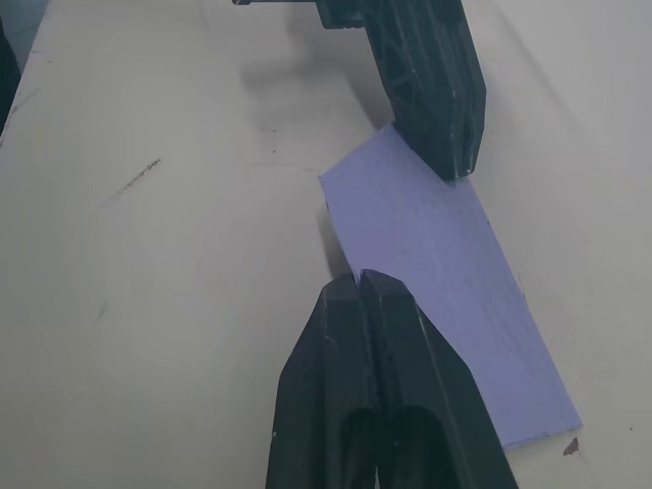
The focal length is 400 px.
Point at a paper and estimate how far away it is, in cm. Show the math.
Pixel: (411, 226)
Endpoints: (371, 139), (514, 446)
Size in the image = sqrt((514 - 371)^2 + (446 - 139)^2) = 339 px
Actual size ≈ 9.7 cm
Distance = focal length * actual size / size in the image = 400 * 9.7 / 339 = 11.4 cm
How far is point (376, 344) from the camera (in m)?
0.07
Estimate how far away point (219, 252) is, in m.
0.11
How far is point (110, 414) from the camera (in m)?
0.09
